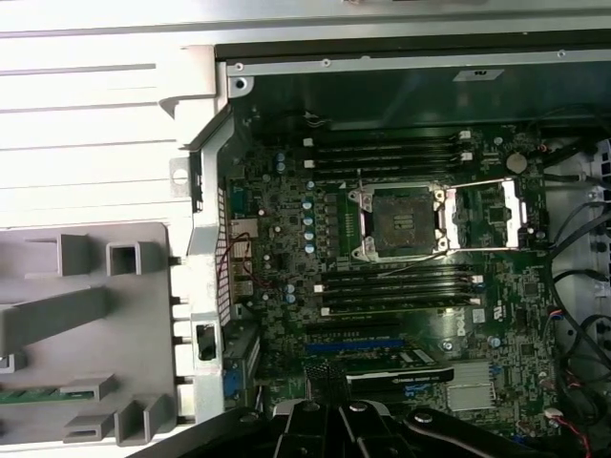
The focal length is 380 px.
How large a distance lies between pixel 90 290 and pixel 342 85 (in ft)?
0.948

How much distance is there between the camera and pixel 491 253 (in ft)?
1.196

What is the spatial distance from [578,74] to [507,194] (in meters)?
0.104

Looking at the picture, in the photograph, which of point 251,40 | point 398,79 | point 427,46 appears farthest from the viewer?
point 251,40

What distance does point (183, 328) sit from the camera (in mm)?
376

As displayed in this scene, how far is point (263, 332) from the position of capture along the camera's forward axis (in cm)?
35.8

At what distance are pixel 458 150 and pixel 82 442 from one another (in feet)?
1.444

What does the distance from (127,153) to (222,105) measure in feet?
0.696

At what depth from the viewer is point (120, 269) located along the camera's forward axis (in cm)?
34.7

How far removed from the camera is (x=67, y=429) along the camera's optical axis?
343 mm

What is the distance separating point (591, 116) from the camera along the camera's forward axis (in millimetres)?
356

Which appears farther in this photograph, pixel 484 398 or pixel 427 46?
pixel 484 398

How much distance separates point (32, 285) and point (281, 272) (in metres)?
0.246

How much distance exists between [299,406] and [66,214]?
14.34 inches

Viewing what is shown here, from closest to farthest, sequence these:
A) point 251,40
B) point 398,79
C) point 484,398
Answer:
point 398,79 → point 484,398 → point 251,40

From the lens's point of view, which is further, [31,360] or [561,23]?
[561,23]

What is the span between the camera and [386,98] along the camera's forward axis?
279 mm

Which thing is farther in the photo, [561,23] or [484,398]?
[561,23]

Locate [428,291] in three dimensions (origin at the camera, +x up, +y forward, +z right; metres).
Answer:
(-0.056, 0.360, 0.118)

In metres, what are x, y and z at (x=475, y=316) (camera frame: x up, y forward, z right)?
(-0.080, 0.362, 0.166)

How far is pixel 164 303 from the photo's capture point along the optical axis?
37.3 cm

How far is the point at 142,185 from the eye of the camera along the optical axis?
380mm

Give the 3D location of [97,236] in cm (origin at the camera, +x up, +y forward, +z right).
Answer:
(-0.3, 37.4, -20.4)
